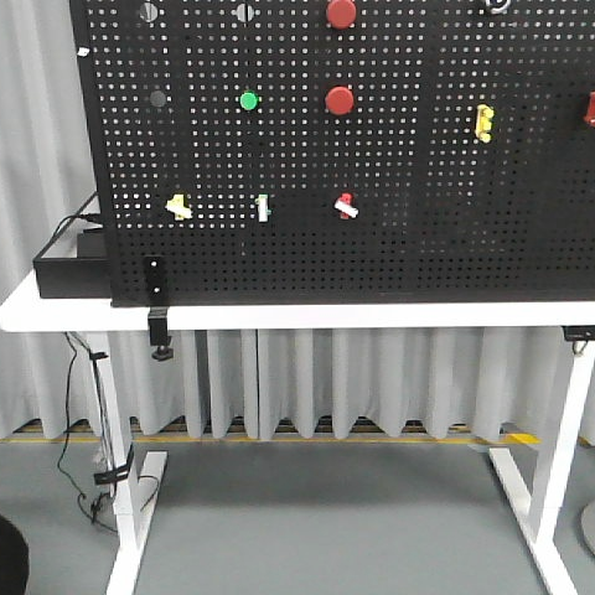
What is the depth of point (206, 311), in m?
1.00
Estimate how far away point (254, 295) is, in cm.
101.2
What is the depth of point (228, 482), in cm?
183.8
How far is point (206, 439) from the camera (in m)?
2.02
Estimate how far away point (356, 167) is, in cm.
91.5
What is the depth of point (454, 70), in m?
0.86
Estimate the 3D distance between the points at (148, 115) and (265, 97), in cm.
17.0
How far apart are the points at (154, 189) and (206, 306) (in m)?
0.21
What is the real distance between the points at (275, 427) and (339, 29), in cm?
136.1
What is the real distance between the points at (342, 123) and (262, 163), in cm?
13.1
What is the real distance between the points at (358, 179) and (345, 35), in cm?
20.2
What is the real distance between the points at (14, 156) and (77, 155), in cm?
16.1
